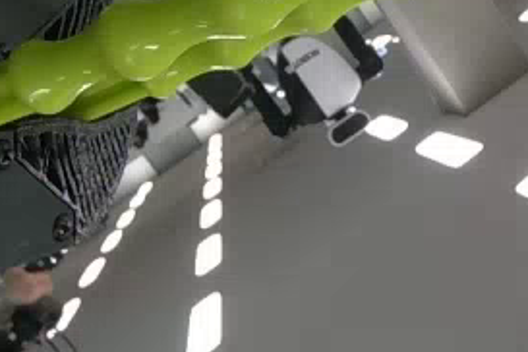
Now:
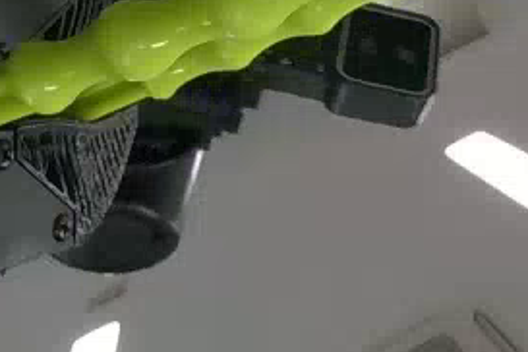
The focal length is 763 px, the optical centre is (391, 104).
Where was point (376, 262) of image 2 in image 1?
[467, 311]
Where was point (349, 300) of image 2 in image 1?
out of view
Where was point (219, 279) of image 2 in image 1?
out of view
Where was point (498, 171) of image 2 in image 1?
out of view
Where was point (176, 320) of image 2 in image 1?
out of view
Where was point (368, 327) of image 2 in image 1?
out of view
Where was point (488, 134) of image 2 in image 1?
out of view
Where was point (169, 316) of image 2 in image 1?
out of view
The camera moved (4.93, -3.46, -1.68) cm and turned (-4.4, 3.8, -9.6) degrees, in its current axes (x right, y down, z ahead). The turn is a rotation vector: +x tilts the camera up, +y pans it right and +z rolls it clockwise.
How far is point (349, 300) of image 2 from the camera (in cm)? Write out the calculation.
In image 1: out of view, so can't triangulate
Depth ≈ 329.2 cm
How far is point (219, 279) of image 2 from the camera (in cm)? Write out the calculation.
In image 1: out of view, so can't triangulate
Depth ≈ 393.4 cm
